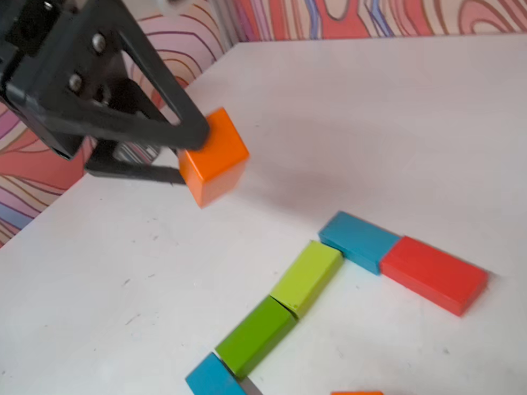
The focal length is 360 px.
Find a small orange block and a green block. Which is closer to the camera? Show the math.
Small orange block: pixel (214, 166), depth ~ 19.8 cm
Green block: pixel (267, 324), depth ~ 27.8 cm
Comparison: 19.8 < 27.8
Closer: small orange block
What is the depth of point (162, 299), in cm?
36.7
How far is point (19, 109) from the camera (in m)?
0.178
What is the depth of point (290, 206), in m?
0.373
